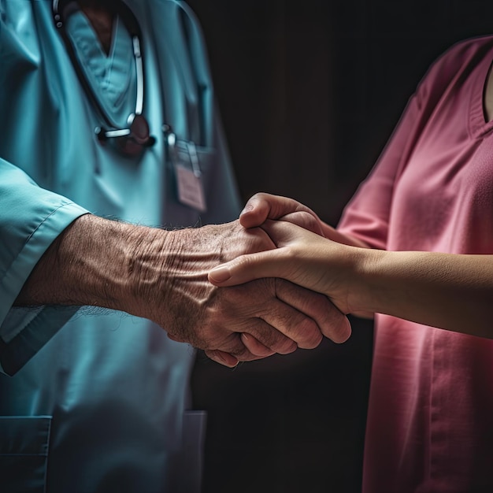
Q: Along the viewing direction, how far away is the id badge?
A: 36.3 inches
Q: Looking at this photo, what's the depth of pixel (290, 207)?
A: 31.5 inches
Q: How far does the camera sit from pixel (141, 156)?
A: 34.3 inches
